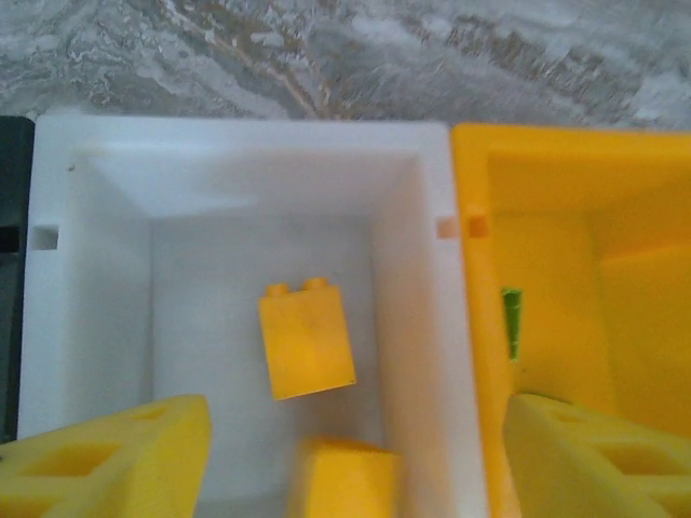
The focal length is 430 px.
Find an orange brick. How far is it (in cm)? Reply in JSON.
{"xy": [308, 339], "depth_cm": 16.0}
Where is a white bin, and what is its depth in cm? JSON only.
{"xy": [238, 135], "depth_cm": 12.4}
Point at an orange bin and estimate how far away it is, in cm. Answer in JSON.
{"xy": [561, 183], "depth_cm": 17.1}
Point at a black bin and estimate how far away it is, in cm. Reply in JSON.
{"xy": [10, 216], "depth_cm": 10.9}
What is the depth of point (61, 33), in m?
0.198
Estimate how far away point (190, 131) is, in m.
0.122
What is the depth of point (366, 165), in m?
0.139
